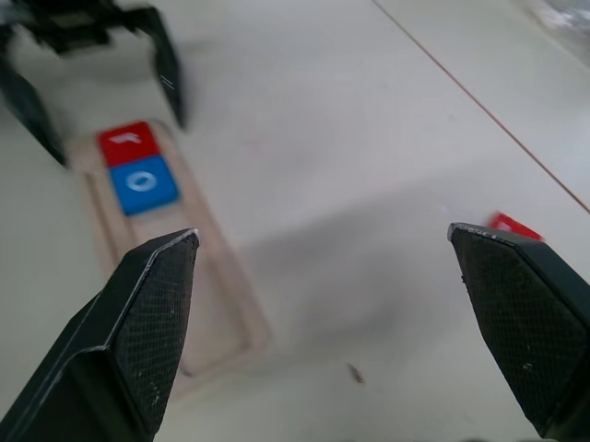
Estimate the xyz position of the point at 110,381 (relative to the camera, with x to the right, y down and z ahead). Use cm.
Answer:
(-2.9, 2.6, 5.8)

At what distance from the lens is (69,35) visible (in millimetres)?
221

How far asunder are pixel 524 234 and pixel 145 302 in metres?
0.221

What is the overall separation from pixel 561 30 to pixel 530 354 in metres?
0.397

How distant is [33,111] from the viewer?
20.2 cm

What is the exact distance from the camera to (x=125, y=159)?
0.716 feet

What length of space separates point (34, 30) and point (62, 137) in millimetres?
62

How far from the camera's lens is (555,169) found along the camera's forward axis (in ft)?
0.814

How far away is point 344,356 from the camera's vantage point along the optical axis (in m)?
0.171

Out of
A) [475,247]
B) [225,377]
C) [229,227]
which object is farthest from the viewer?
[229,227]

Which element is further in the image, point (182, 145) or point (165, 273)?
point (182, 145)

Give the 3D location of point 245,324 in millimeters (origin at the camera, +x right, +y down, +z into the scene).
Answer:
(-22, 51, 178)

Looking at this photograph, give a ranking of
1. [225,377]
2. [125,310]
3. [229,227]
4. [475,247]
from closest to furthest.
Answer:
[125,310] < [475,247] < [225,377] < [229,227]

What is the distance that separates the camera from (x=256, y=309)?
183 millimetres

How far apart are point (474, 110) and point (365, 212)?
137mm

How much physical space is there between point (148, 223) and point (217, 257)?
4.4 centimetres

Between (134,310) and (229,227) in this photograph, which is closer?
(134,310)

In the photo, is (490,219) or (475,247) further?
(490,219)

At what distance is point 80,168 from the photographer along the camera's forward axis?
217mm

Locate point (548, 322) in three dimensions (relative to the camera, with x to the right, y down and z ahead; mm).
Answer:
(46, 18, 65)

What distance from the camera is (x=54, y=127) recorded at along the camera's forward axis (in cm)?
23.0

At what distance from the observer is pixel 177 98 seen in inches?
9.39

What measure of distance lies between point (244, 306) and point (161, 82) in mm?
157
